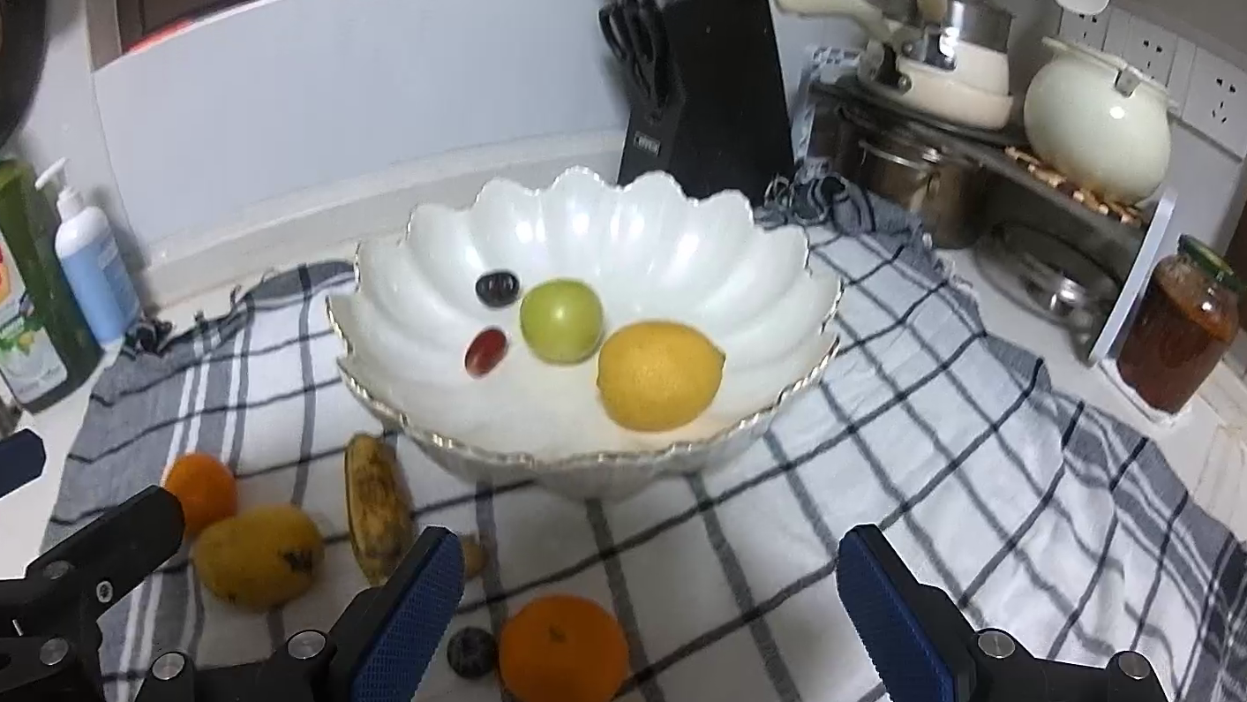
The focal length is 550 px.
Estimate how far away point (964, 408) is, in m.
0.319
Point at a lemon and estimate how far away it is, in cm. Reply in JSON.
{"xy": [659, 375], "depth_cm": 25.8}
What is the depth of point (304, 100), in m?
0.358
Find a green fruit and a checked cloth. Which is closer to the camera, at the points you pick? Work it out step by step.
Green fruit: at (561, 320), depth ≈ 30.4 cm
Checked cloth: at (906, 480), depth ≈ 27.6 cm
Compare the depths: 27.6 < 30.4
Closer: checked cloth
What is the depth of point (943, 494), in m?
0.269
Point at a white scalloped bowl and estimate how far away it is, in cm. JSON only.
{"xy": [642, 233], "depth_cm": 39.3}
